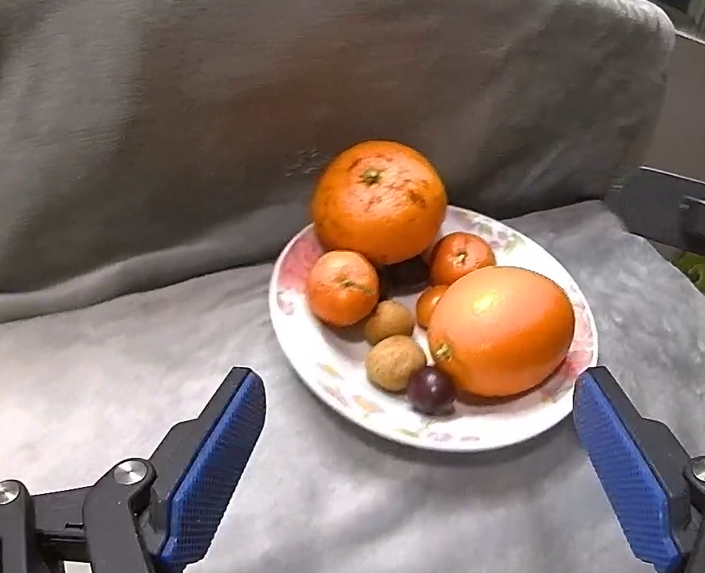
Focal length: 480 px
### Tell me the distance between the camera and the smooth large orange at (501, 331). In mm, please. Leave out the unit.
203

### Give the 3D distance separating the smooth large orange at (501, 331) and the large rough-skinned orange at (379, 202). In mm, please. Leave out the unit.
89

### Which of the spot at pixel (304, 494) and the large rough-skinned orange at (379, 202) is at the greater distance from the camera?
large rough-skinned orange at (379, 202)

### Quick one: depth of the grey blanket at (115, 100) (mm)? Leave out the unit.
190

### Are the camera and the flowered plate at (469, 433) less than 90 millimetres apart? True or false?
False.

